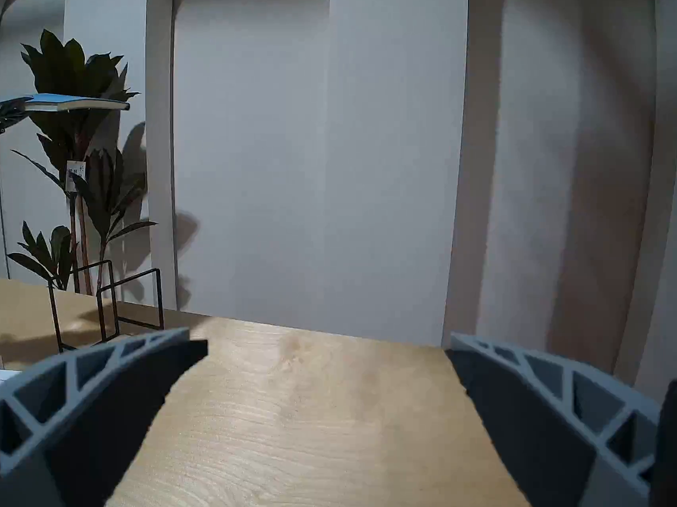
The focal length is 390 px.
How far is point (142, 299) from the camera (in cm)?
176.5
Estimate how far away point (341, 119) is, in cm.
143.1
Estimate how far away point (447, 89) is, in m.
1.323
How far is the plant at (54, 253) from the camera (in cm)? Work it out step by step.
Physical size ≈ 22.7 cm
Edges: (24, 238), (73, 262)
Apparent size = √((73 − 24)² + (262 − 238)²) = 55 px
Distance = focal length × physical size / apparent size = 390 × 22.7 / 55 = 161.0 cm
